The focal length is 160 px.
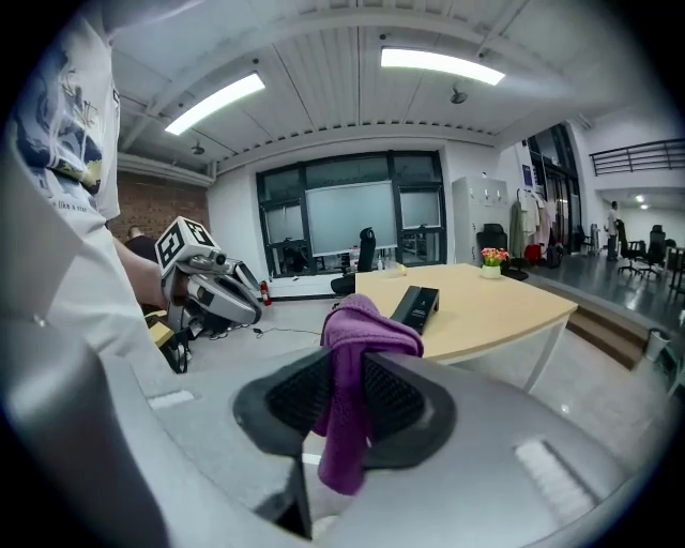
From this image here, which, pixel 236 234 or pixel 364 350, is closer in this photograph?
pixel 364 350

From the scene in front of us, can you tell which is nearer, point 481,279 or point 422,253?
point 481,279

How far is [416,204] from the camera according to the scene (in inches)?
103.07

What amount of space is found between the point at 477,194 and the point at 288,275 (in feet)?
10.931

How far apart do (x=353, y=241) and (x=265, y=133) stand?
2.226 meters

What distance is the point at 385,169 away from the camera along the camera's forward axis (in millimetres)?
2532

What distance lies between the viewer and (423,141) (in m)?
2.076

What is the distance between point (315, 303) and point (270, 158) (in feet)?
8.324

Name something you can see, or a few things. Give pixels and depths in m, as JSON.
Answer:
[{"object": "phone", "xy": [414, 304], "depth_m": 0.497}]

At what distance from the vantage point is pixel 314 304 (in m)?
2.507

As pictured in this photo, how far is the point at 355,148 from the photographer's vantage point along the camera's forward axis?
227.6 centimetres

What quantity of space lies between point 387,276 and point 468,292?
1.720 ft

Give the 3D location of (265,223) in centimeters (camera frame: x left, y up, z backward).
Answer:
(150.8, 92.0, -274.1)

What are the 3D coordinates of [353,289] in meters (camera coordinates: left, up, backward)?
(-0.070, -0.199, -1.960)

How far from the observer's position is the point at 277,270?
9.776 feet

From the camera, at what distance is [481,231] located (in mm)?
1885

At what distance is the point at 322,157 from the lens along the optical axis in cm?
247.9

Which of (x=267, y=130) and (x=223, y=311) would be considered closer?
(x=223, y=311)
